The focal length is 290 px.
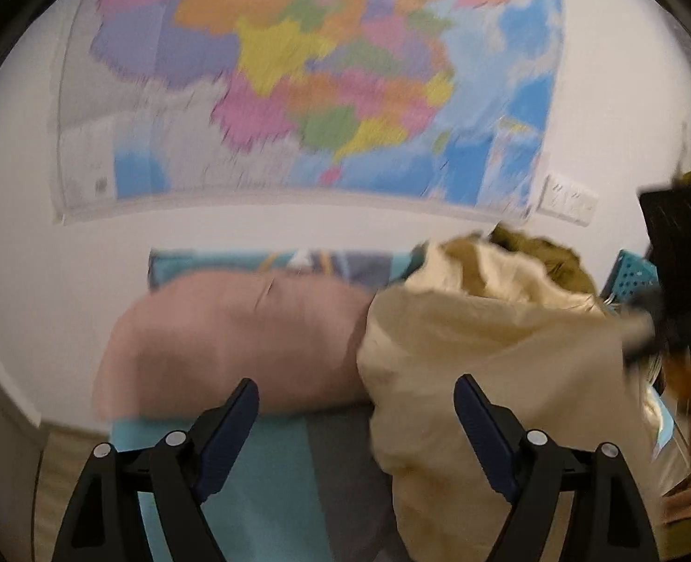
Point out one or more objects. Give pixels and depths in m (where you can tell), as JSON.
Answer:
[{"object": "pink pillow", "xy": [233, 337]}, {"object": "blue bed", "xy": [270, 486], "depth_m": 0.202}]

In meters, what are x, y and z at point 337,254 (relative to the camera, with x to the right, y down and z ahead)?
(-0.015, -0.048, 0.509)

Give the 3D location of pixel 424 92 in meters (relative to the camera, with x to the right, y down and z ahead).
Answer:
(0.123, -0.304, 0.372)

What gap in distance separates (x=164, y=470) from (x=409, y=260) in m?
0.53

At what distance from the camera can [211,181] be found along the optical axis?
15.74 inches

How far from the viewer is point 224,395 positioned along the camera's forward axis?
0.794ft

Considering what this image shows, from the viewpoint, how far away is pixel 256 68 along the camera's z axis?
1.045 feet

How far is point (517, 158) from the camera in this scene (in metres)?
0.48

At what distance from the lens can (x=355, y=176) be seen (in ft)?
1.47

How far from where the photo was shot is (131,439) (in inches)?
8.01

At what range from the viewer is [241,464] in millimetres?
215

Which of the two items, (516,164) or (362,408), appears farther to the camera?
(516,164)

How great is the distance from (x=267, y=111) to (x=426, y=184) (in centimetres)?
29.6

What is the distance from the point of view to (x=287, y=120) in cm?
37.5

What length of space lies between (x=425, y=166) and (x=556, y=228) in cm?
45.1

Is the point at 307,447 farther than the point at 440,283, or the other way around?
the point at 440,283

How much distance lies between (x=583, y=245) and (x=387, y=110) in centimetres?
75.5

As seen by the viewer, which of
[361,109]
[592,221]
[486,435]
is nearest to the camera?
[486,435]
